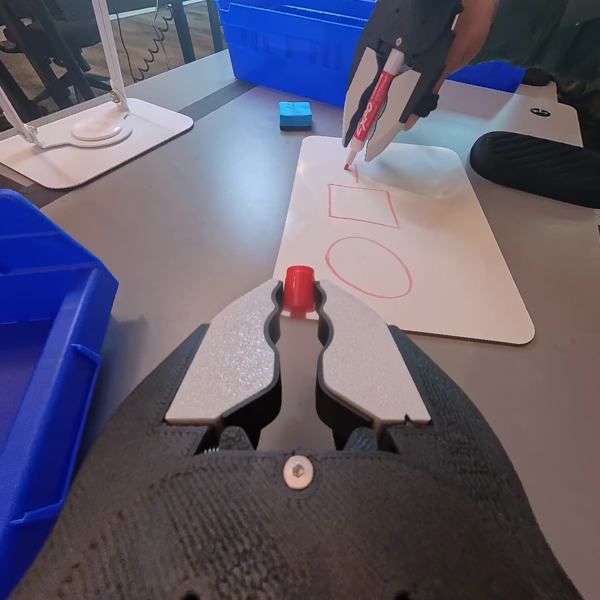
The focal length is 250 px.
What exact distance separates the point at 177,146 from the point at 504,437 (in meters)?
0.481

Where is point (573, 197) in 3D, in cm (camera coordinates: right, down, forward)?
(34.3, -12.9, 31.5)

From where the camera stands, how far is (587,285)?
0.247 meters

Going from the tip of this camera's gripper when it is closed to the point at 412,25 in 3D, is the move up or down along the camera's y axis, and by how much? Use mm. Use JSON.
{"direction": "up", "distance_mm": 248}

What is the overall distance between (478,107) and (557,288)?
0.434 m

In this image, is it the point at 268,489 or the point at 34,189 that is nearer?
the point at 268,489

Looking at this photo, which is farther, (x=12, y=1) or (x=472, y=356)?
(x=12, y=1)

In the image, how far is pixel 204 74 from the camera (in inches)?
20.28

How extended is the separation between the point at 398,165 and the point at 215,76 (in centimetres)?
43.8

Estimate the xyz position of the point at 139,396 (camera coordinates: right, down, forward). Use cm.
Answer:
(-4.4, 2.6, 6.8)

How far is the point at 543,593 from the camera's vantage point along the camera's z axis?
1.52 inches

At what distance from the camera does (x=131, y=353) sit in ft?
0.631

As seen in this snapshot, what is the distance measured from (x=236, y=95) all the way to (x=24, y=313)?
1.579ft

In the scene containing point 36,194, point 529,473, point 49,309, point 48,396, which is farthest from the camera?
point 36,194

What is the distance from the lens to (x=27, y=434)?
0.116 m

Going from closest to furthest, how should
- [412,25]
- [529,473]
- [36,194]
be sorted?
[529,473]
[412,25]
[36,194]

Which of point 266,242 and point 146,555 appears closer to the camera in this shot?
point 146,555

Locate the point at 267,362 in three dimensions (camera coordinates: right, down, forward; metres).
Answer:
(-0.010, 0.020, 0.079)

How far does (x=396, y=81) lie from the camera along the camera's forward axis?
10.32 inches

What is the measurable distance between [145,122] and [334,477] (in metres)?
0.514

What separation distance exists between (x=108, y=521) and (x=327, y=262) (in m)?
0.227

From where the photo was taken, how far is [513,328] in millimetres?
216

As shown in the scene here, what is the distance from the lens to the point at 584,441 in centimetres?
17.1

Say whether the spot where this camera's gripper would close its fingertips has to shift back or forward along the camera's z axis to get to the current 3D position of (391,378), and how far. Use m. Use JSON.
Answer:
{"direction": "back", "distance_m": 0.070}

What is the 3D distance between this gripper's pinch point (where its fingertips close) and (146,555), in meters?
0.118

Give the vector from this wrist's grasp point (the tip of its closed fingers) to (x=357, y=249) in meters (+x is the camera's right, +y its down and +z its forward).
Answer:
(0.060, -0.044, 0.116)

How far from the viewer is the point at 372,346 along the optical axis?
86 mm
